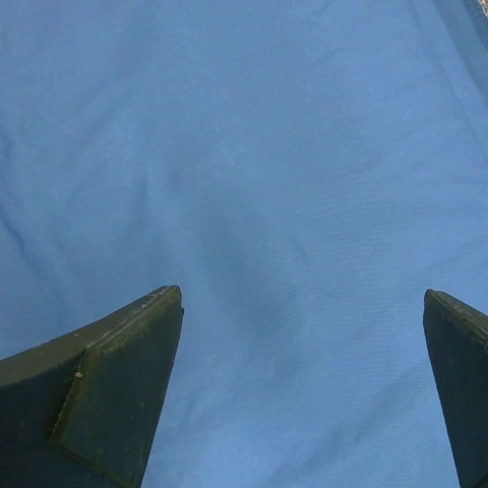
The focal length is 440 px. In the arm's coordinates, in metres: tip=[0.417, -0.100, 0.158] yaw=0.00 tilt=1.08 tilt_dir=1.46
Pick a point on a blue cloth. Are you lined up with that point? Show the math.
Blue cloth: pixel (286, 157)
Going straight down, the gripper lands at: (260, 315)
Error right in the picture ≈ 0.014 m
Error up in the picture ≈ 0.106 m
Picture right, in the arm's axes = (cos(yaw), sin(yaw)) = (cos(0.00), sin(0.00)) = (1.000, 0.000)
Picture up, in the arm's axes = (-sin(yaw), cos(yaw)) = (0.000, 1.000)
Move = error right · picture right + error up · picture up = 0.014 · (1.000, 0.000) + 0.106 · (0.000, 1.000) = (0.014, 0.106) m
New position = tip + move = (0.417, -0.100) + (0.014, 0.106) = (0.431, 0.006) m
Length of the move = √(0.014² + 0.106²) = 0.107 m
Lined up (within 0.02 m)? 0.107 ≥ 0.02, so no
